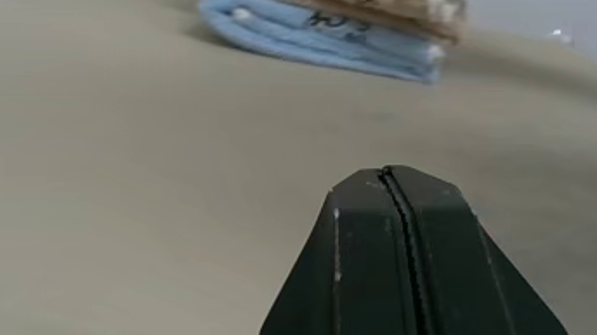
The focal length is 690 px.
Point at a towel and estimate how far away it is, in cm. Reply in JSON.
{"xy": [259, 23], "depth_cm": 42.6}
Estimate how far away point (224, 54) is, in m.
0.413
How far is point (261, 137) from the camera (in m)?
0.307
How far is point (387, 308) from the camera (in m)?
0.064
